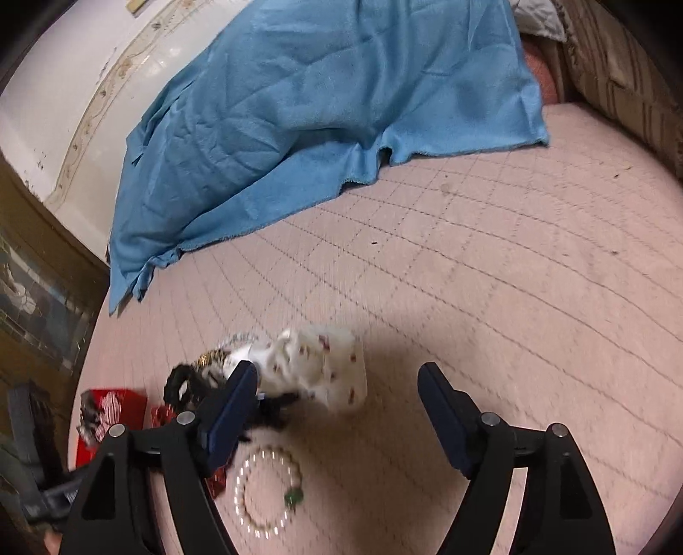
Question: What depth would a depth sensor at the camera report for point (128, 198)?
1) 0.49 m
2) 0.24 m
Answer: 1)

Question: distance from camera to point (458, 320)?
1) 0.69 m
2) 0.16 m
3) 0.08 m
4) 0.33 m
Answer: 2)

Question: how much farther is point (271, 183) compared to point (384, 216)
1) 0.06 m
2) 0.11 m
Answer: 2)

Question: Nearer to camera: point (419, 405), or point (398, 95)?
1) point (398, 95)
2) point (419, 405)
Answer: 2)

